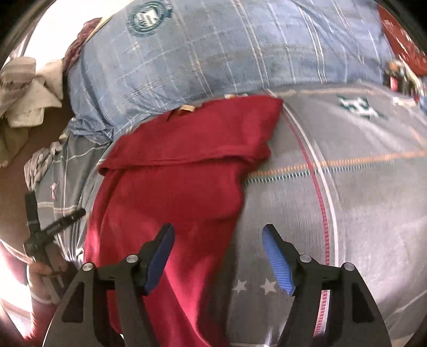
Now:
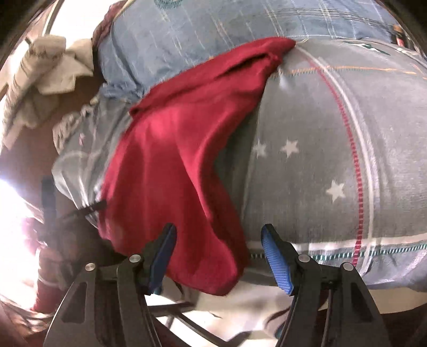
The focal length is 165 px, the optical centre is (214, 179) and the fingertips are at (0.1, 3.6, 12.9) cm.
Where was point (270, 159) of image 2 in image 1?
[250, 292]
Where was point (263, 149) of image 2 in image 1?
[243, 285]
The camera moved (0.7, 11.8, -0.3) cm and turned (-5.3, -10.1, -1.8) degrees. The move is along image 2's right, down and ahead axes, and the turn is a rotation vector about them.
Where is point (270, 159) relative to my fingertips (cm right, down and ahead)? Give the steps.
In image 1: (250, 292)
Lens distortion: too large to triangulate
Depth by eye ≈ 13.8 cm
Right of the camera ≈ 4.9 cm
Down from the camera ≈ -1.8 cm
Offset = (right, down, depth) − fingertips = (4.9, -1.8, 13.8) − (0.1, 3.6, 12.9) = (4.8, -5.4, 0.9) cm
If I closed now, would that point be between the fingertips? no
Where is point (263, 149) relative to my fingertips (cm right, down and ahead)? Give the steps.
In image 1: (243, 285)
Lens distortion: too large to triangulate
Depth by eye ≈ 14.5 cm
Right of the camera = (x − centre x) × depth / focal length = (263 − 214) × 14.5 / 165 = 4.3 cm
Down from the camera = (y − centre y) × depth / focal length = (149 − 179) × 14.5 / 165 = -2.6 cm
Offset = (right, down, depth) − fingertips = (4.3, -2.6, 14.5) − (0.1, 3.6, 12.9) = (4.2, -6.2, 1.6) cm
If I closed now, would that point be between the fingertips? no
